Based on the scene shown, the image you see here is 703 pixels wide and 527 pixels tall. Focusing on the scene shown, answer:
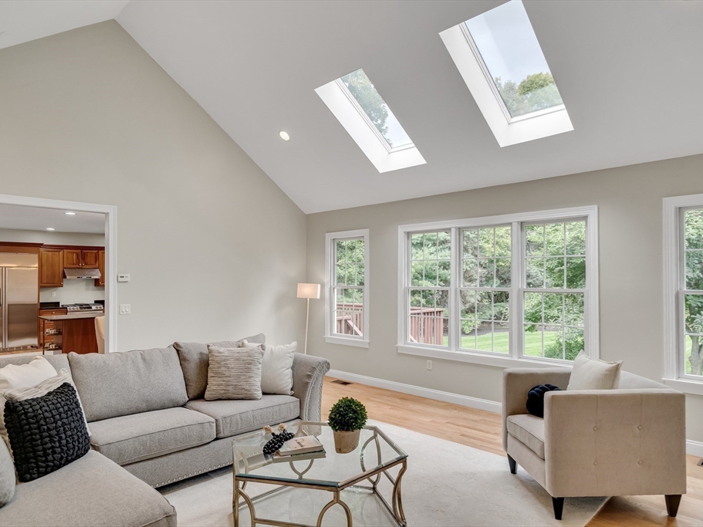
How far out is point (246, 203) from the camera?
6.05 meters

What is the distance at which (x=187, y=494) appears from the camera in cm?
288

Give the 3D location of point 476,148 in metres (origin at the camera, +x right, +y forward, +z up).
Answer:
(1.20, 4.34, 1.10)

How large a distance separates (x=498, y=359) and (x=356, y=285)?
7.37 feet

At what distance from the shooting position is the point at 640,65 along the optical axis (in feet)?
10.2

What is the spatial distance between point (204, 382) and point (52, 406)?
1367 millimetres

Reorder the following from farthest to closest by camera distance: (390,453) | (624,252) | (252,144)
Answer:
(252,144) → (624,252) → (390,453)

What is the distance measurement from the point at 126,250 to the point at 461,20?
13.0ft

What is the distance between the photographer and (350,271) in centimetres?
637

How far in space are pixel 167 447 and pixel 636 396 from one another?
2.82 m

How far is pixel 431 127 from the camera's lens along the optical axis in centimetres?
436

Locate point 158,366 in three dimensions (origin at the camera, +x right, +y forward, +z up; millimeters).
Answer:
(-1419, 3365, -761)

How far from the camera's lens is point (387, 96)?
4242 millimetres

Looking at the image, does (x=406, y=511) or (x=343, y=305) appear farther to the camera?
(x=343, y=305)

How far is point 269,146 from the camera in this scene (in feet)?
18.6

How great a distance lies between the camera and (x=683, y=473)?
2577 millimetres

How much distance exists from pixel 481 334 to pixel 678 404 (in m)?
2.44

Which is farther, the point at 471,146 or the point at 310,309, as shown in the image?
the point at 310,309

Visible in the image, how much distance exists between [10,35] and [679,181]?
18.6ft

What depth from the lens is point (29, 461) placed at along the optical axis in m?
2.06

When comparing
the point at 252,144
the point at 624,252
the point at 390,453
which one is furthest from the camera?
the point at 252,144

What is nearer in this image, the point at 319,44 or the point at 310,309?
the point at 319,44

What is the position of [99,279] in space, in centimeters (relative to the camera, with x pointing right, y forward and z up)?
(-562, 1020, -36)
